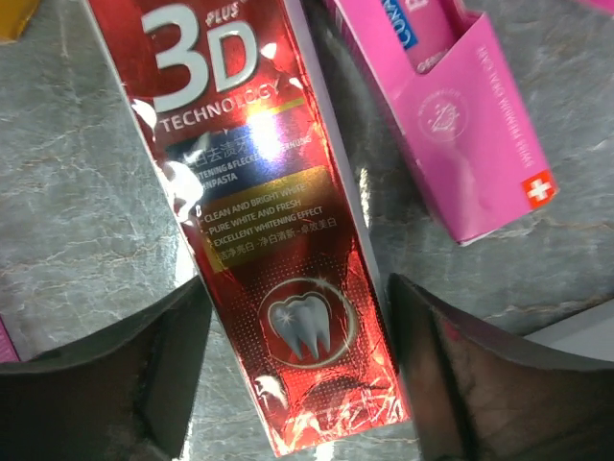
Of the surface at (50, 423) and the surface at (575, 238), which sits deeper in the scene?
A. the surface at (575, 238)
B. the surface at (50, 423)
A

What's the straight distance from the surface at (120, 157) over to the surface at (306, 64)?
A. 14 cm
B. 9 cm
B

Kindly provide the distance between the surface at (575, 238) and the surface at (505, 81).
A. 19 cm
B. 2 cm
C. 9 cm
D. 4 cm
C

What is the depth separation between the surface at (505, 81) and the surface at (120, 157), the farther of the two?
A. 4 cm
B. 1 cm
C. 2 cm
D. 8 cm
A

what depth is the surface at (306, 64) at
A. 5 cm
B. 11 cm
B

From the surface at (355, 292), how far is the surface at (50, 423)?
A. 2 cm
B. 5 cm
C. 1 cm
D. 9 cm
D

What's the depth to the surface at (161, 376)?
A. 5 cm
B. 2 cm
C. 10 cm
C

